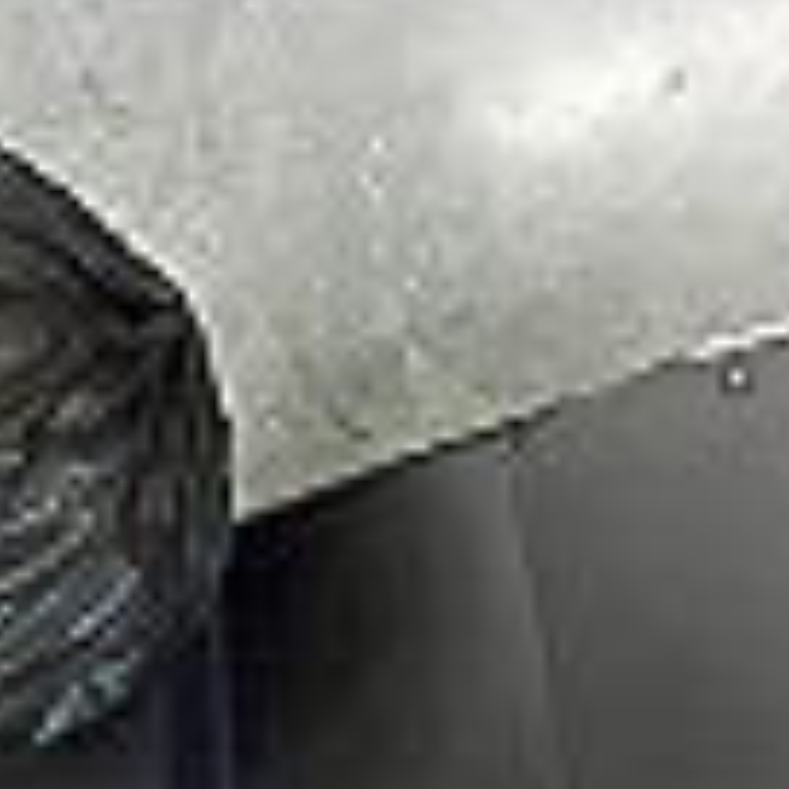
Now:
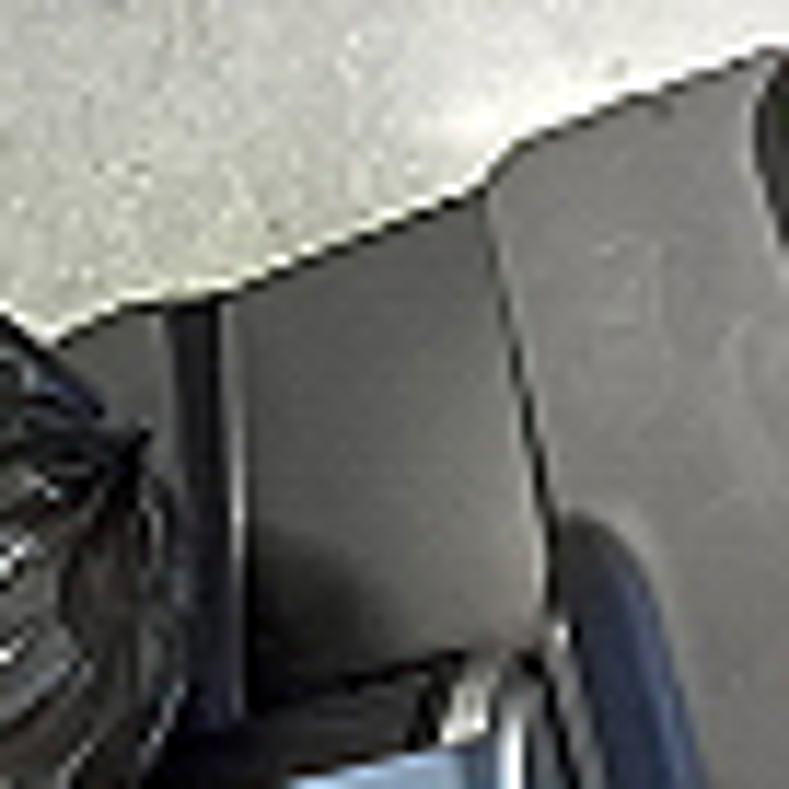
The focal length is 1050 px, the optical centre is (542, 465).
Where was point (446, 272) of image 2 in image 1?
[470, 533]
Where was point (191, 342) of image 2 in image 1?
hidden
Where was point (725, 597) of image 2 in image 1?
out of view
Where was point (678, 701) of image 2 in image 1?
out of view
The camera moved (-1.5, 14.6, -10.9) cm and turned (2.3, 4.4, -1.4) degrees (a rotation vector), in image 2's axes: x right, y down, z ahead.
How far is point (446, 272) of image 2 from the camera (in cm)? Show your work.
In image 1: (470, 533)
Lens distortion: small
Without the rotation = (470, 533) rotated by (-2.3, -4.4, 1.4) degrees = (386, 573)
Disparity in y = 573 - 272 = 301 px
Pixels from centre = 573 - 465 = 108 px
Depth = (focal length · move down - pixels from centre · move ahead) / disparity = (1050 · 14.6 - 108 · (-10.9)) / 301 = (15330 - (-1177.2)) / 301 = 16507.2 / 301 = 54.8 cm
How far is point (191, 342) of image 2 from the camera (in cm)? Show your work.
In image 1: hidden, so can't triangulate
Depth by eye ≈ 57.4 cm
